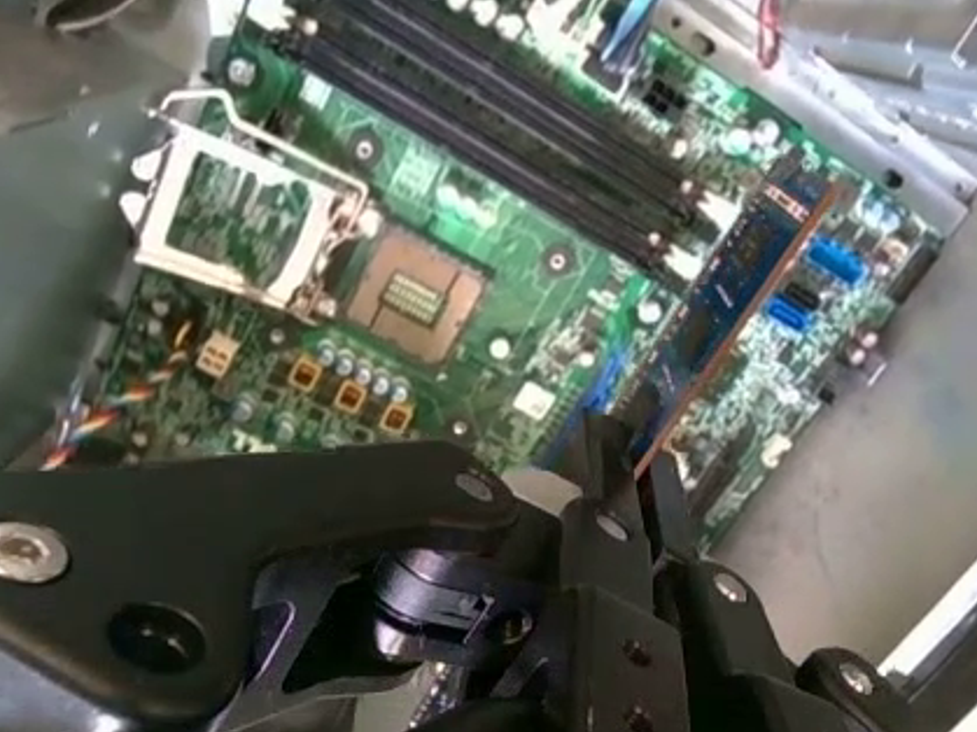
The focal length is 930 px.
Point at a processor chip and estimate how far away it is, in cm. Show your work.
Position in the image: (416, 299)
Edges: (364, 270), (468, 322)
Size in pixels = √((468 − 364)² + (322 − 270)²) = 116 px
True size ≈ 4.1 cm
Distance = focal length × true size ÷ size in pixels = 930 × 4.1 ÷ 116 = 32.9 cm
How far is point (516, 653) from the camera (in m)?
0.114
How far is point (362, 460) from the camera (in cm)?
10.4
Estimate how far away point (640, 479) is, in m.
0.147
